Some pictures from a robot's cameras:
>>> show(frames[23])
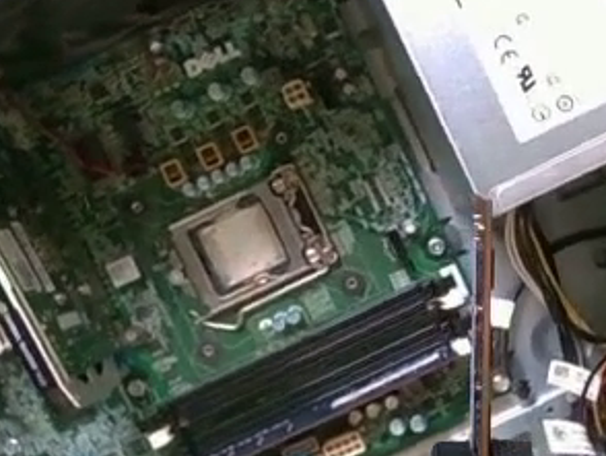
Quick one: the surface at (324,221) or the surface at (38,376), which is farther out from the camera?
the surface at (324,221)
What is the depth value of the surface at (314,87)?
384 mm
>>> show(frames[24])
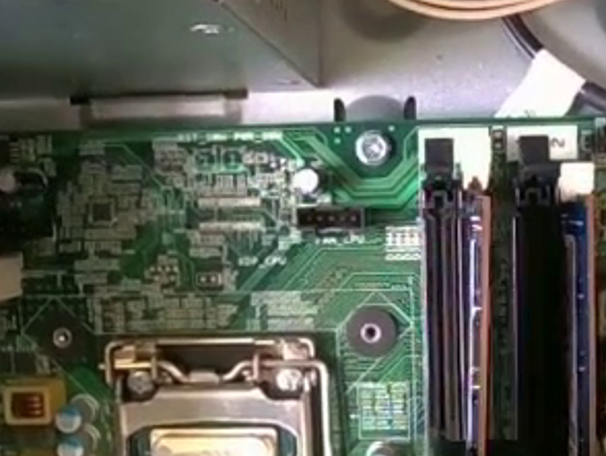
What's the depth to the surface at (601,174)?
184 mm
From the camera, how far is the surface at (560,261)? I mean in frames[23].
383 mm
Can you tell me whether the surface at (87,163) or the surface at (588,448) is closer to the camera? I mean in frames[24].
the surface at (588,448)
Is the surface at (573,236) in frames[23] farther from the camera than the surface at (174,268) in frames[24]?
yes
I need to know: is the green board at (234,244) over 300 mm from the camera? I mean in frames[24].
no
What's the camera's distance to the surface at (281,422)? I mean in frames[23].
379 mm
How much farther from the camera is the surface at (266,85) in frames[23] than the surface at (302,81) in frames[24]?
198 mm
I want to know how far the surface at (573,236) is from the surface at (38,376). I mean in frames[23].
245 mm
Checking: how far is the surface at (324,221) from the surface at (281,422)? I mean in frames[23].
95 mm
